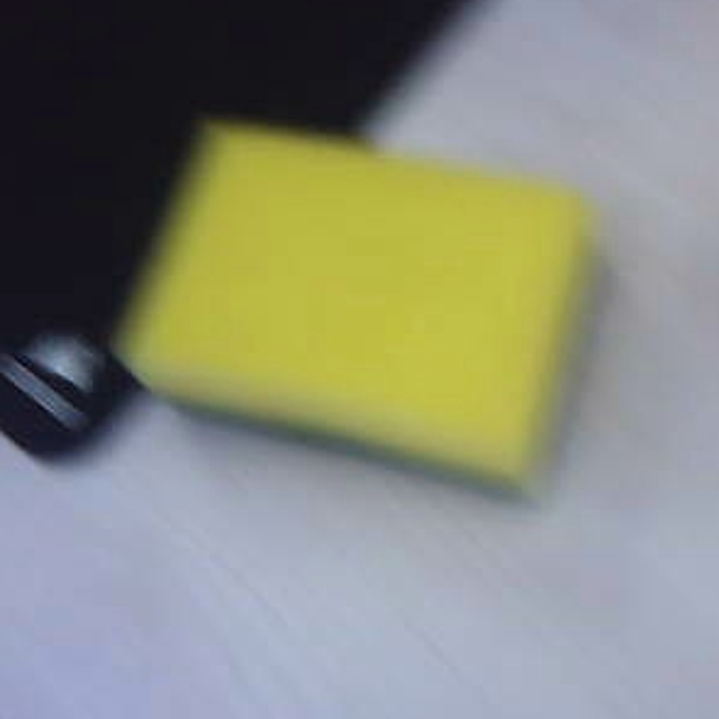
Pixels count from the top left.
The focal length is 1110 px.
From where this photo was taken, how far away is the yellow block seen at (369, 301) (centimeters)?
It's 25.7cm away.
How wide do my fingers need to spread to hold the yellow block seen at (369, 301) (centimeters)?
7.1cm
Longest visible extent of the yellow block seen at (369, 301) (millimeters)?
My estimate is 107mm.
